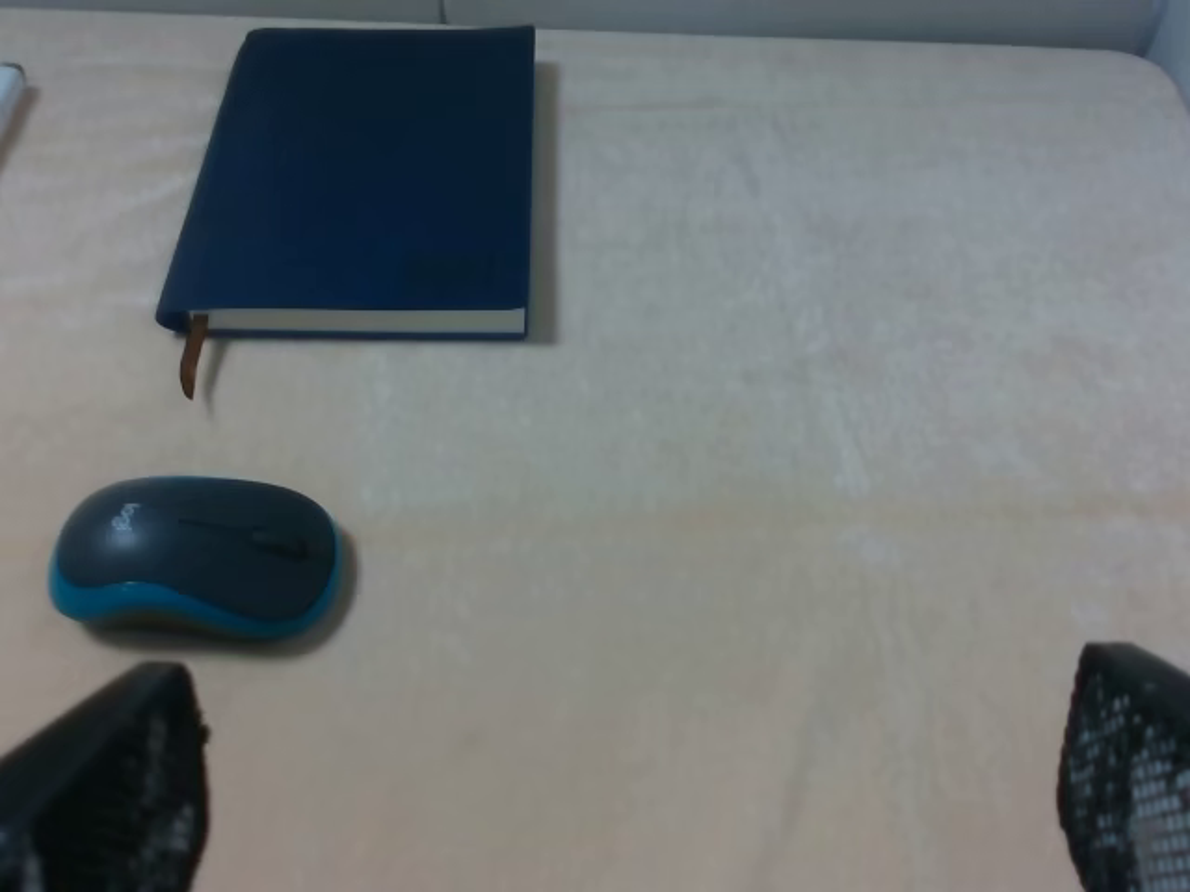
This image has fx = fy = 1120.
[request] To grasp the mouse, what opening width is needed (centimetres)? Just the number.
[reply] 5
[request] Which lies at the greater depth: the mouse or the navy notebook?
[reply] navy notebook
